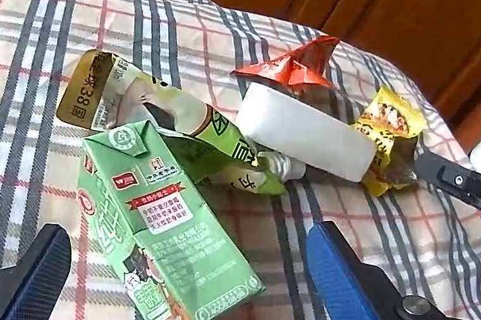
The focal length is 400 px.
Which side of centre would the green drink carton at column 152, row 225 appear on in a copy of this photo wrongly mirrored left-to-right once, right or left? Right.
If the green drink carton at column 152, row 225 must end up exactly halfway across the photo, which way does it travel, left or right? Right.
